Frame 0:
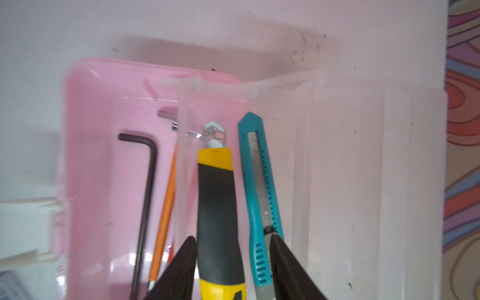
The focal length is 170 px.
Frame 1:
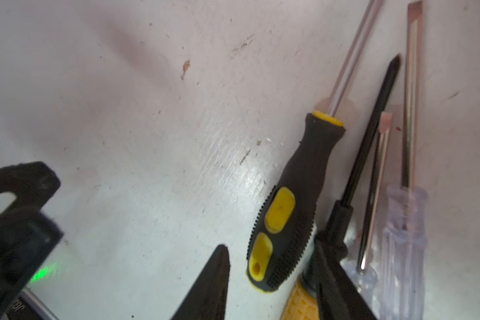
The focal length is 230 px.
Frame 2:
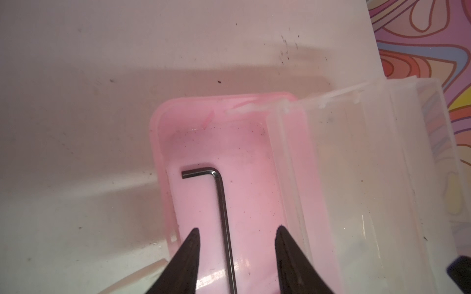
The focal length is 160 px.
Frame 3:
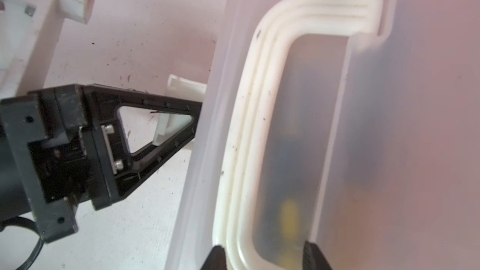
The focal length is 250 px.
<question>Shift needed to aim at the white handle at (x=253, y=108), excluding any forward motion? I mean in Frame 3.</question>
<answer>2 millimetres left, 38 millimetres up</answer>
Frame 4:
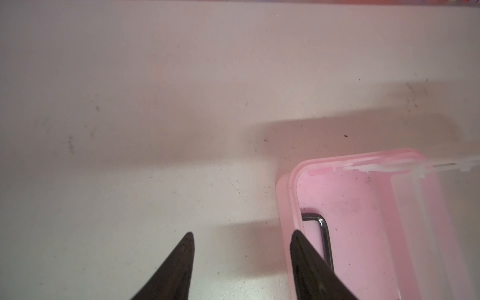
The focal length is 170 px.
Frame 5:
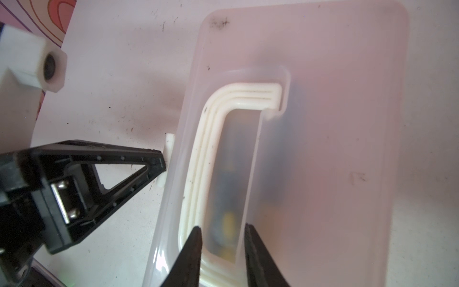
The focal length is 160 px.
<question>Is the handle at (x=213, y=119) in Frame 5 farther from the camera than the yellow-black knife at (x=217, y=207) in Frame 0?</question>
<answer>Nope</answer>
